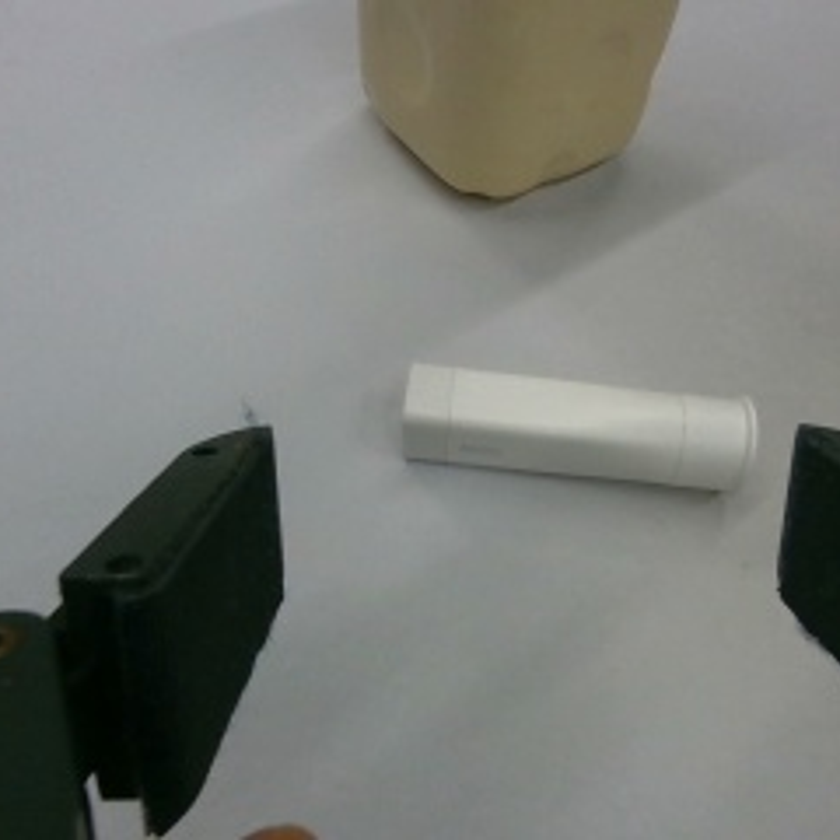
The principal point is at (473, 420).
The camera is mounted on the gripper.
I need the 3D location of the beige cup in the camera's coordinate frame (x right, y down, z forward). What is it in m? 0.010, -0.098, 0.218
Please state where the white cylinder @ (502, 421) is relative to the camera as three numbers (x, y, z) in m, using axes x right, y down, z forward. 0.007, 0.000, 0.190
